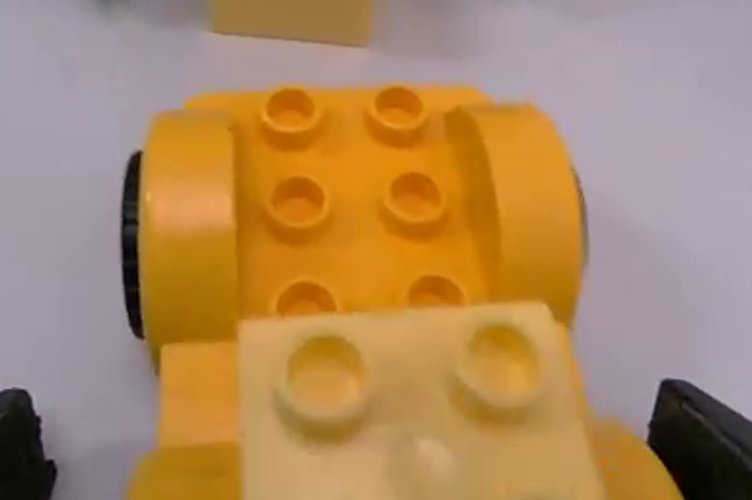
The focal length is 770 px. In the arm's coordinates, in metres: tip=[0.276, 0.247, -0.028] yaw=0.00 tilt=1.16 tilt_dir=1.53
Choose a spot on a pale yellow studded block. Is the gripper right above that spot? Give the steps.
Pale yellow studded block: pixel (423, 454)
Going straight down, the gripper lands at: (346, 428)
Offset right in the picture ≈ 0.005 m
Offset up in the picture ≈ -0.012 m
Picture right, in the arm's axes = (cos(yaw), sin(yaw)) = (cos(0.00), sin(0.00)) = (1.000, 0.000)
Picture up, in the arm's axes = (-sin(yaw), cos(yaw)) = (0.000, 1.000)
Move = offset right × picture right + offset up × picture up = 0.005 × (1.000, 0.000) + (-0.012) × (0.000, 1.000) = (0.005, -0.012) m
Goal = tip + move = (0.276, 0.247) + (0.005, -0.012) = (0.281, 0.235) m
Length of the move = √(0.005² + (-0.012)²) = 0.013 m
Lined up (within 0.02 m)? 0.013 < 0.02, so yes
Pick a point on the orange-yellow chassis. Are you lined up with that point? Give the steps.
Orange-yellow chassis: pixel (361, 187)
Going straight down, the gripper lands at: (346, 428)
Offset right in the picture ≈ 0.002 m
Offset up in the picture ≈ 0.031 m
Picture right, in the arm's axes = (cos(yaw), sin(yaw)) = (cos(0.00), sin(0.00)) = (1.000, 0.000)
Picture up, in the arm's axes = (-sin(yaw), cos(yaw)) = (0.000, 1.000)
Move = offset right × picture right + offset up × picture up = 0.002 × (1.000, 0.000) + 0.031 × (0.000, 1.000) = (0.002, 0.031) m
Goal = tip + move = (0.276, 0.247) + (0.002, 0.031) = (0.278, 0.278) m
Length of the move = √(0.002² + 0.031²) = 0.031 m
Lined up (within 0.02 m)? 0.031 ≥ 0.02, so no
